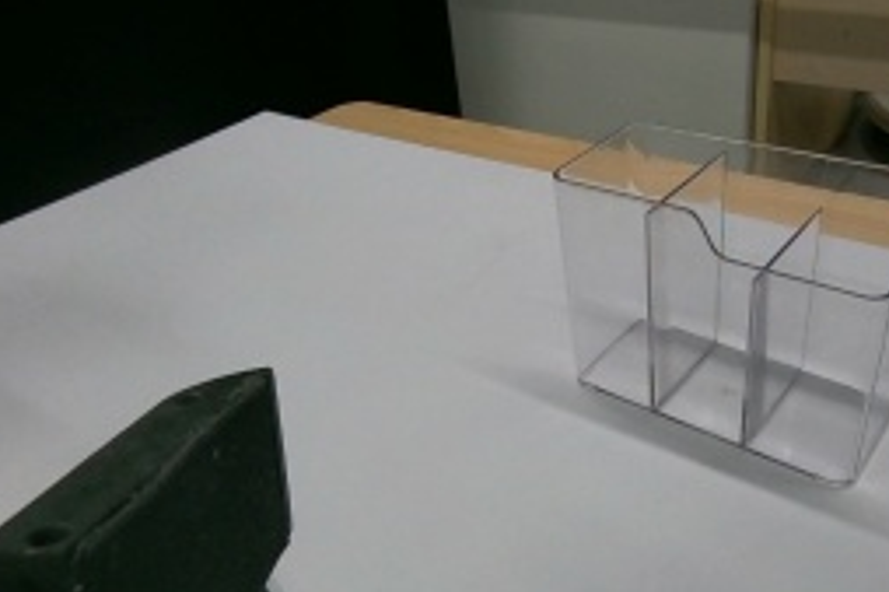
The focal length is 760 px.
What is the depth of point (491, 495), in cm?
29.3
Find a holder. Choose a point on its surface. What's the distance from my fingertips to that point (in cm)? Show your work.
Where the fingertips would meet: pixel (621, 408), depth ≈ 11.2 cm
Holder: pixel (708, 338), depth ≈ 27.8 cm
Ahead = object depth − fingertip depth = 27.8 − 11.2 = 16.6 cm
Right of the fingertips ≈ 4.5 cm
Down from the fingertips ≈ -1.3 cm
Total distance = √(ahead² + right² + down²) = √(16.6² + 4.5² + (-1.3)²) = 17.2 cm
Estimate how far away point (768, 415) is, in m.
0.281
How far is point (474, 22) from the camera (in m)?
1.769
